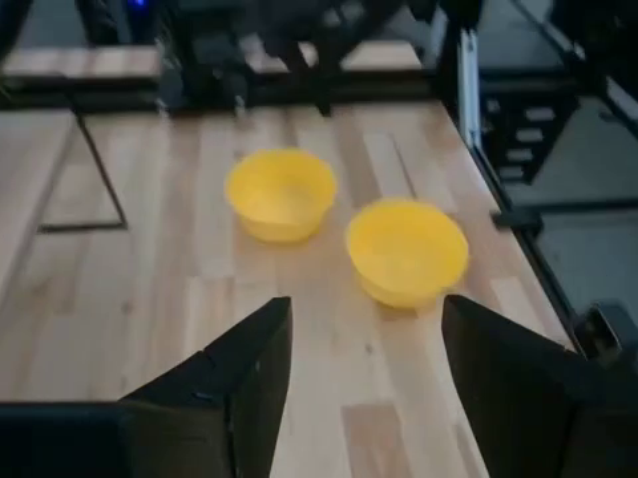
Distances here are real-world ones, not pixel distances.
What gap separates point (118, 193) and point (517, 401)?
1.727ft

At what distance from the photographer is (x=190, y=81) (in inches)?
23.79

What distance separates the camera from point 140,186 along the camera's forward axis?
0.524 meters

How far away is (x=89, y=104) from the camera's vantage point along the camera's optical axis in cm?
60.8

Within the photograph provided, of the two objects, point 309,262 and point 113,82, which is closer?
point 309,262

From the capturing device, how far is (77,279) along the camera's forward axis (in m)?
0.435

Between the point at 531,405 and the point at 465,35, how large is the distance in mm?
623

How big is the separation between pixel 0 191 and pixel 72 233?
175 mm

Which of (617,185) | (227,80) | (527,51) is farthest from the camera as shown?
(527,51)

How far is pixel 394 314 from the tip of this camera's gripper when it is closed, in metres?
0.320

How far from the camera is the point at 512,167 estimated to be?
771 millimetres

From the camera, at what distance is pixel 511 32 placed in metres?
2.737

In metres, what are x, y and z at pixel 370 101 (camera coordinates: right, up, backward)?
(0.078, 0.209, -0.655)

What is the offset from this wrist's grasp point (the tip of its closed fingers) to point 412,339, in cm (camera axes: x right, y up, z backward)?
(7.5, -7.5, -29.3)

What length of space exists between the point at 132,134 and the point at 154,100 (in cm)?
6.3

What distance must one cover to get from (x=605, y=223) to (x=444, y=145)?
146.0 centimetres

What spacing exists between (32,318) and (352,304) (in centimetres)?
30.1

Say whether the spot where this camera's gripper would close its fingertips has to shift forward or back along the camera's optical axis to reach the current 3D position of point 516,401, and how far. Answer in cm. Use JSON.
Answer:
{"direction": "back", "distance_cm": 3.7}

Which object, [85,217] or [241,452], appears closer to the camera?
[241,452]

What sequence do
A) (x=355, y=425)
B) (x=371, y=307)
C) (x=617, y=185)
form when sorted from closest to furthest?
(x=355, y=425), (x=371, y=307), (x=617, y=185)

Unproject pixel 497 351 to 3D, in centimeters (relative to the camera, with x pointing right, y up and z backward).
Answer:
(3.3, -2.1, -7.7)

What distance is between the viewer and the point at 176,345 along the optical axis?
39.2 centimetres

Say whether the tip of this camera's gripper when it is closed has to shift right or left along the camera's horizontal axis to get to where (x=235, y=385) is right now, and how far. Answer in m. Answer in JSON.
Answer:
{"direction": "left", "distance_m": 0.026}

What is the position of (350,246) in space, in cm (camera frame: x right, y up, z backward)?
(3.1, -0.7, -41.7)

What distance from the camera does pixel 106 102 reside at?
611 mm

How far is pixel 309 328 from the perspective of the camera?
0.407 meters
